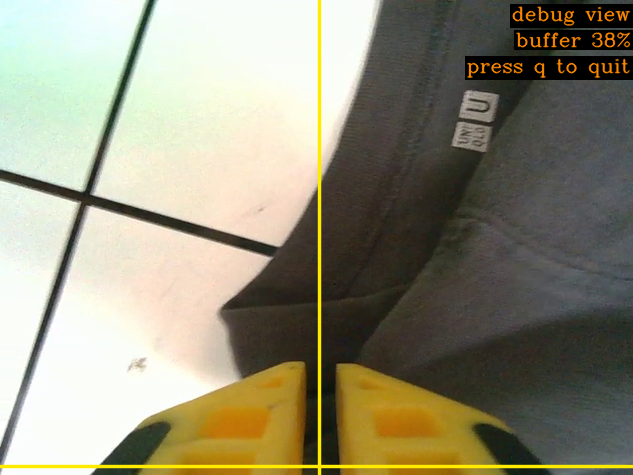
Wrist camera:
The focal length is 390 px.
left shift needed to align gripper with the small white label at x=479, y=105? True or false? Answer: false
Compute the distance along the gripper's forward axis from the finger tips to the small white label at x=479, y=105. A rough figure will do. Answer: Still 62 millimetres.
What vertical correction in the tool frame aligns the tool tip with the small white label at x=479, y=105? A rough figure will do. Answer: Target offset 55 millimetres up.
